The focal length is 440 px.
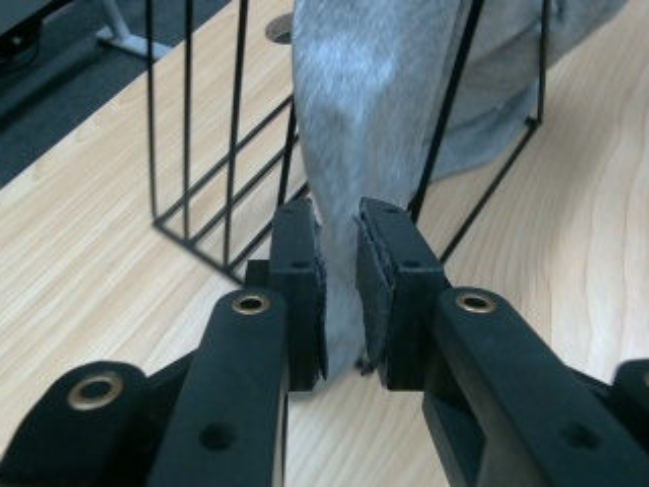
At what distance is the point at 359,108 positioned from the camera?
5.31 inches

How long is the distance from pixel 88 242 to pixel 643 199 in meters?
0.32

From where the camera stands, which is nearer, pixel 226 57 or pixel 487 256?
pixel 487 256

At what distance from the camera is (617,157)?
26.2 centimetres

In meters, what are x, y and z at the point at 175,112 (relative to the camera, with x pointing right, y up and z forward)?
(-0.114, 0.100, 0.331)

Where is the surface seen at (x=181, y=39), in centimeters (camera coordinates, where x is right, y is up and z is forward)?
(-51.8, 73.7, 156.2)

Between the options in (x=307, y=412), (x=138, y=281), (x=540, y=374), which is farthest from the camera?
(x=138, y=281)

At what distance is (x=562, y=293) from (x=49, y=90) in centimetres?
175.1

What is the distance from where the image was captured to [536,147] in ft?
0.90

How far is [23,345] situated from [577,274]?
293 millimetres

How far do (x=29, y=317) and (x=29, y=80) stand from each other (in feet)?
5.57

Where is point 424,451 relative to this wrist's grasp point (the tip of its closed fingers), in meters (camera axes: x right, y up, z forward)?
(0.037, -0.085, 0.074)

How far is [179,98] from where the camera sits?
1.117 ft

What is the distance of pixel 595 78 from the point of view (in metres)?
0.30

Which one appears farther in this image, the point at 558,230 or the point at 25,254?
the point at 25,254

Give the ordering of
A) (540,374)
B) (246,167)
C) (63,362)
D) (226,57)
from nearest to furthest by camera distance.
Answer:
(540,374) → (63,362) → (246,167) → (226,57)

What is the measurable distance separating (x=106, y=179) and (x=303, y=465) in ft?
0.74

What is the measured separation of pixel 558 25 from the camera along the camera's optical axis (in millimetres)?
201

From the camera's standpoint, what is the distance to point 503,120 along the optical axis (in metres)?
0.27

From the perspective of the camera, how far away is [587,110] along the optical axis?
28.7cm

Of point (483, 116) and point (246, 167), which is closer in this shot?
point (483, 116)

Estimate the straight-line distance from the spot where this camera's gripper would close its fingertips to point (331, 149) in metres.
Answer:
0.04

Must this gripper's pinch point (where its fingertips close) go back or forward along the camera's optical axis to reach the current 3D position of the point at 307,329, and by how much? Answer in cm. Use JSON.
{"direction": "back", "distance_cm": 3.0}

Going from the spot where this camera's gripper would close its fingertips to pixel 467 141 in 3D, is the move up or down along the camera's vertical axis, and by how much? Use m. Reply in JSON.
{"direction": "up", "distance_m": 0.063}

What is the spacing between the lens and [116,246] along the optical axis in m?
0.26

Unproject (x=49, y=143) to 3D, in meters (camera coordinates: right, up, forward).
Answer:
(-0.854, 0.312, 1.321)

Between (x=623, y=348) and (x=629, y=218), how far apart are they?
0.248 feet
